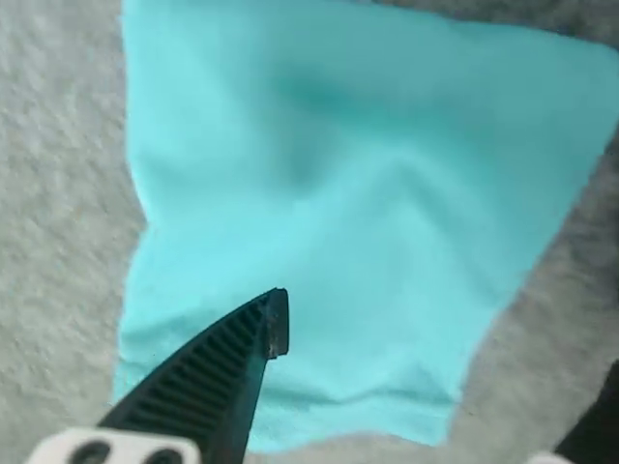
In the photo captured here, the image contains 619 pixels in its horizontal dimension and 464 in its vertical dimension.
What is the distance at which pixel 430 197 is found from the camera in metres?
0.17

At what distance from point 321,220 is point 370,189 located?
0.02 meters

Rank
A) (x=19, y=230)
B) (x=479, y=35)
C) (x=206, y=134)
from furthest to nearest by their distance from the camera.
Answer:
1. (x=19, y=230)
2. (x=206, y=134)
3. (x=479, y=35)

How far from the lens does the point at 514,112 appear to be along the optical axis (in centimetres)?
15.7

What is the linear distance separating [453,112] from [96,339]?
7.40 inches

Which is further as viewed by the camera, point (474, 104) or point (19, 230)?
point (19, 230)

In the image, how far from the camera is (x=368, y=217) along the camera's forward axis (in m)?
0.17

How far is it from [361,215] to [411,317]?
0.171ft

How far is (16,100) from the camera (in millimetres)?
172

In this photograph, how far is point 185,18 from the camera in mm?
156

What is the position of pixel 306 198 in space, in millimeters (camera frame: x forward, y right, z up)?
(174, -5, 14)

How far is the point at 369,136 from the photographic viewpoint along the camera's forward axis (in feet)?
0.54

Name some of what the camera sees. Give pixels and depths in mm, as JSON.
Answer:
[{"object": "teal shirt", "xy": [338, 192], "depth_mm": 172}]

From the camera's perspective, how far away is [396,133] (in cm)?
16.3

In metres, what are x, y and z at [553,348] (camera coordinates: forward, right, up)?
(0.188, 0.101, -0.050)

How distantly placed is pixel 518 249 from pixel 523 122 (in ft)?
0.16

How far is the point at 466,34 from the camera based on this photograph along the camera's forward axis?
15.0cm
